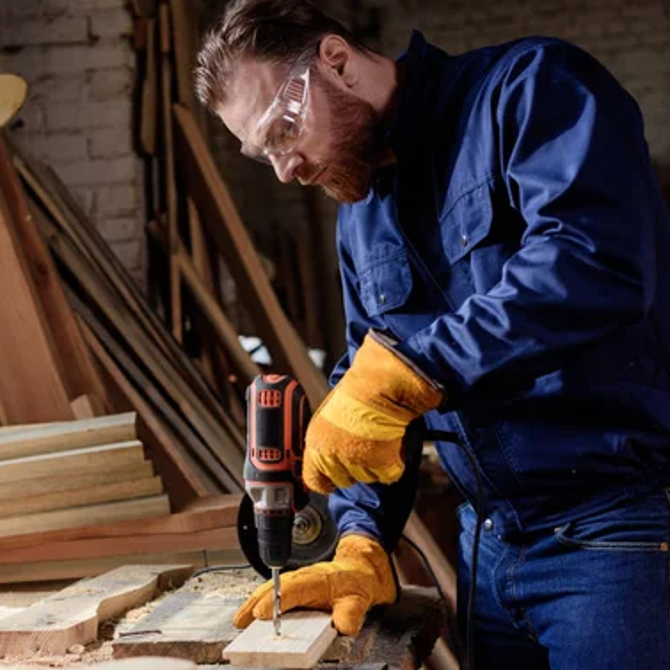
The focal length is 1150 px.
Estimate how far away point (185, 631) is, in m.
2.047
